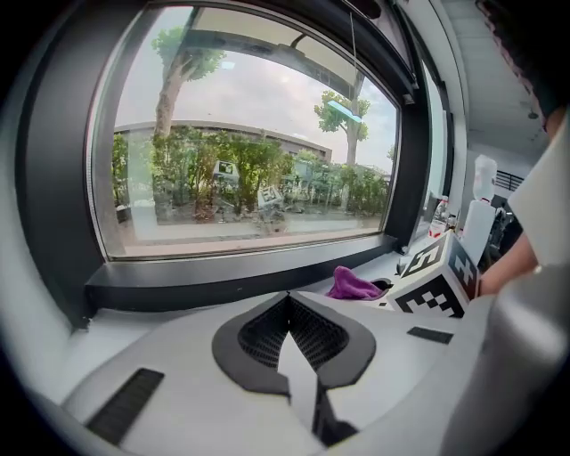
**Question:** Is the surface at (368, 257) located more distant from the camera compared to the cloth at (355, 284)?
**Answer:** Yes

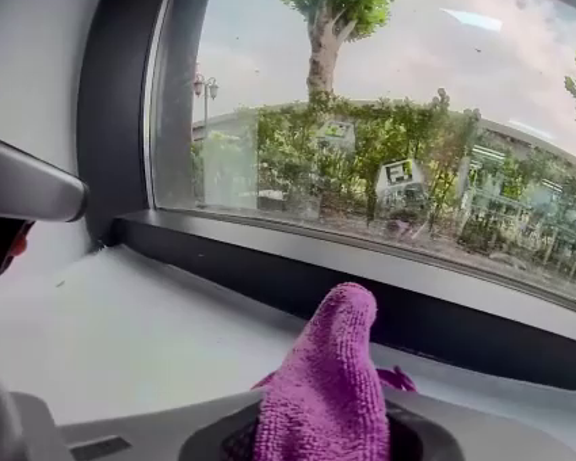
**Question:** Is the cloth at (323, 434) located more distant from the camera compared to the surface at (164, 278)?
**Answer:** No

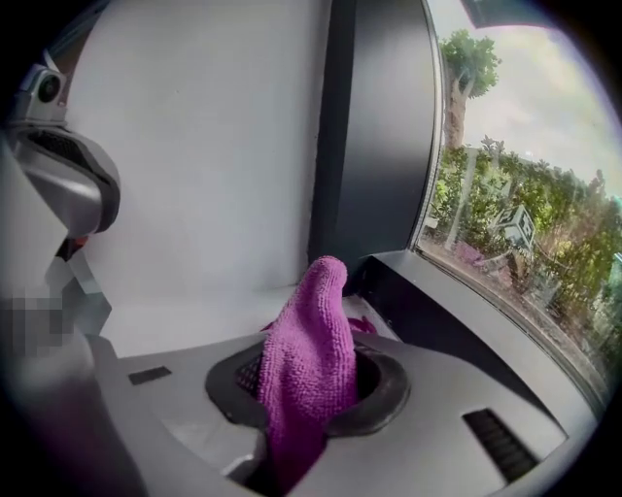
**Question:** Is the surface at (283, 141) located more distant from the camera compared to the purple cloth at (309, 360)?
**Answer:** Yes

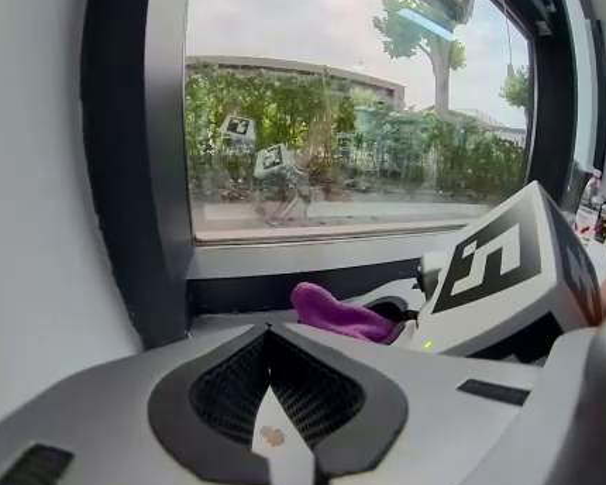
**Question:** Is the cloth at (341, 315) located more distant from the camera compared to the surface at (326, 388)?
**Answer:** Yes

